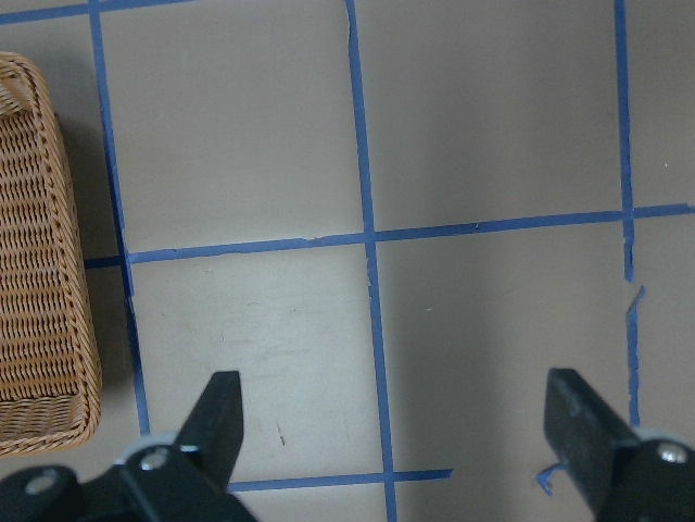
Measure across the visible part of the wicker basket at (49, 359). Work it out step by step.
True size ≈ 29.5 cm
Edges: (50, 104), (50, 449)
Apparent size = 449 − 104 = 345 px
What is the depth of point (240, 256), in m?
0.486
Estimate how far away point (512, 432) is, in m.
0.490
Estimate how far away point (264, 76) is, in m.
0.469
